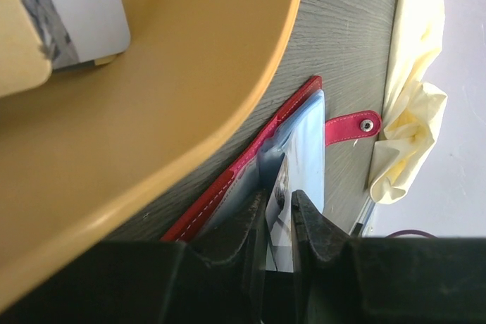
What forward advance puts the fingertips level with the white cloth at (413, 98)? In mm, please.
The white cloth at (413, 98): 295 millimeters.

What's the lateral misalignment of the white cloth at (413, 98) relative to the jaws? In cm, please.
21.0 centimeters to the right, roughly.

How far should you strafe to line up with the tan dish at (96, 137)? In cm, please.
Close to 2.1 centimeters to the left.

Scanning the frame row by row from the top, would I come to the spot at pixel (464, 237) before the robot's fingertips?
No.

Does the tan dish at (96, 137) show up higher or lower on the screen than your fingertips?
In the image, the tan dish at (96, 137) appears higher than the fingertips.

